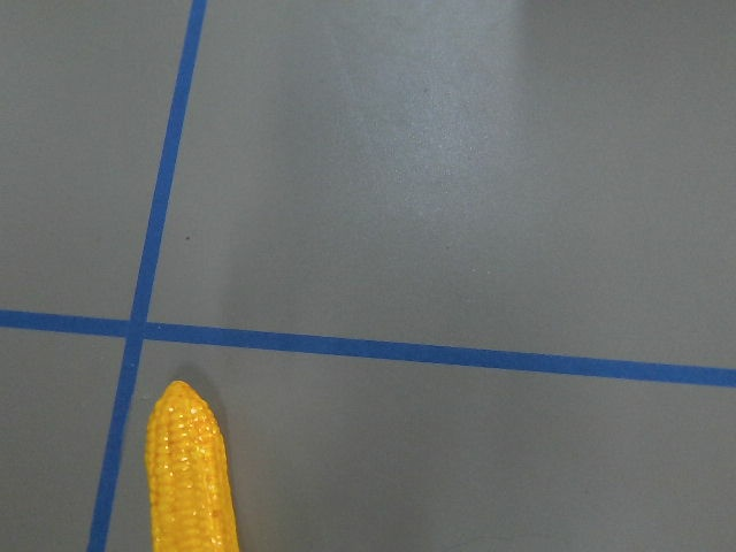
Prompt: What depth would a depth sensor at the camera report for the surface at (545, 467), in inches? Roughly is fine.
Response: 11

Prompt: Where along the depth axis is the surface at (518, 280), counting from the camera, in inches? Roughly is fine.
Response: 12

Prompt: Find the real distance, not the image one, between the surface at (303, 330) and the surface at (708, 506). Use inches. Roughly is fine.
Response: 9

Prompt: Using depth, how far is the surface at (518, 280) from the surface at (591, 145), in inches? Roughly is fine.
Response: 4

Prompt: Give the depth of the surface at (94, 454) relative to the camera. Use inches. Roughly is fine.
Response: 12

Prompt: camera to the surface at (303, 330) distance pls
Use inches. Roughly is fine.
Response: 12

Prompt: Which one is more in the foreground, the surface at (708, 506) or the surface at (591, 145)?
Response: surface at (708, 506)

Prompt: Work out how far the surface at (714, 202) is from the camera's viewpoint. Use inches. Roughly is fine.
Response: 12

